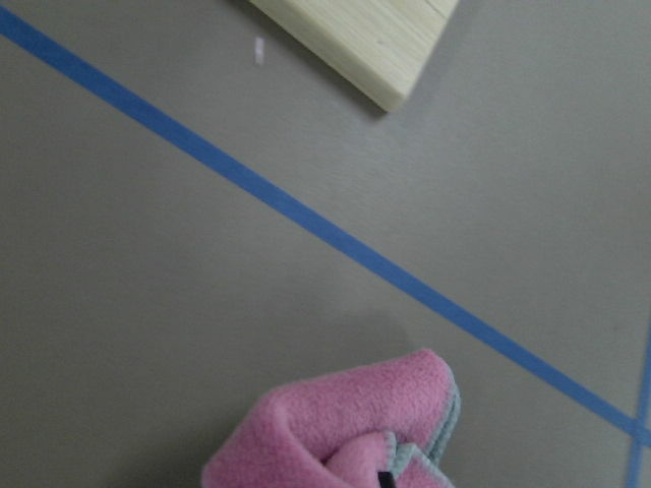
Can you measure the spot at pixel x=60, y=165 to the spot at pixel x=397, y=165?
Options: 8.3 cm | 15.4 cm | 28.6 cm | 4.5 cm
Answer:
15.4 cm
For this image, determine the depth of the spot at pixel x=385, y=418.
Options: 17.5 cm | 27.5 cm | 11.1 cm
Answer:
17.5 cm
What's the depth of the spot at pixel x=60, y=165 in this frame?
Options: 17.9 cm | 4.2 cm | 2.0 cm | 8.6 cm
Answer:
17.9 cm
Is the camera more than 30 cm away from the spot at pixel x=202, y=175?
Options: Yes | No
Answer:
No
